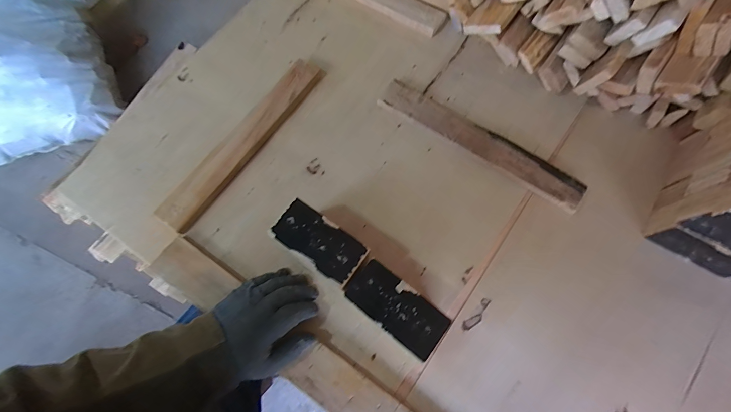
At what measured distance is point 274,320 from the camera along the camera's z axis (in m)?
0.410

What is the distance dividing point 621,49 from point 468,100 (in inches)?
8.41

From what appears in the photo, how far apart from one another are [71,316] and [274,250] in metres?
1.013

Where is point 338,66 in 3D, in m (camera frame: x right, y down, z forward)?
(-0.050, -0.258, 0.618)

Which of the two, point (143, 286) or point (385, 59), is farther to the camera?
point (143, 286)

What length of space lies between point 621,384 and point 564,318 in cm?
10.5

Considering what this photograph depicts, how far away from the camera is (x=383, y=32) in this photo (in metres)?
0.639

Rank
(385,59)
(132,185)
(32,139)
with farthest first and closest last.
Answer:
(32,139) → (385,59) → (132,185)

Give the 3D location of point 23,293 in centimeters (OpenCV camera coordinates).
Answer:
(-108.8, 27.7, 106.4)

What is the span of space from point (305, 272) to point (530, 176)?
37.2cm

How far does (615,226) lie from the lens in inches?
19.61

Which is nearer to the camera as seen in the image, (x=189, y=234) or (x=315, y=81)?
(x=189, y=234)

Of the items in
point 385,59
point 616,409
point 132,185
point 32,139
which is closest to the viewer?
point 616,409

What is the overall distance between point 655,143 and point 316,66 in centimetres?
58.0

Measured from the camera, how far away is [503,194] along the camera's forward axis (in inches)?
20.27

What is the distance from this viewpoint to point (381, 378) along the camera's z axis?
44.8 centimetres

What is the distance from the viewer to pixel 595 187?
1.699 feet

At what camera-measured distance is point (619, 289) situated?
47.1 centimetres

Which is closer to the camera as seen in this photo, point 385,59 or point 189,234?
point 189,234

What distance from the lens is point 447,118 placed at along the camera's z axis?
549 millimetres

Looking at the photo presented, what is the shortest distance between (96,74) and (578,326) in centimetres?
158.0

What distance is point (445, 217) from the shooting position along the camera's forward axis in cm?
51.4

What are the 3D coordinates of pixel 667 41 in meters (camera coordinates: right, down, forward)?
(0.402, -0.218, 0.445)
